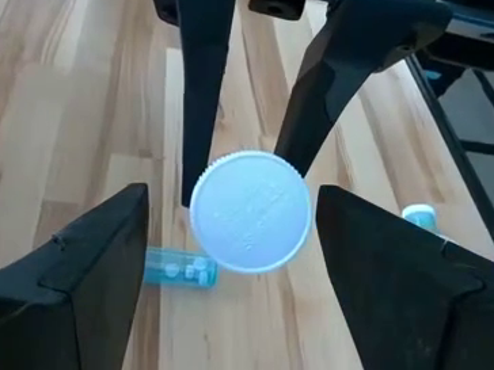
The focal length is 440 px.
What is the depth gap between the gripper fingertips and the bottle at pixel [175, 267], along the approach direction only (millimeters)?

About 152 mm.

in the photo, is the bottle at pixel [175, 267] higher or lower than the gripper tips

In the photo, the bottle at pixel [175, 267] appears lower than the gripper tips.

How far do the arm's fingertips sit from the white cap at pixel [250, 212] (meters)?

Close to 0.017 m.

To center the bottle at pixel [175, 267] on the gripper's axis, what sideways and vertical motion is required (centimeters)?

You'd move 2.8 cm to the left and 13.4 cm down.

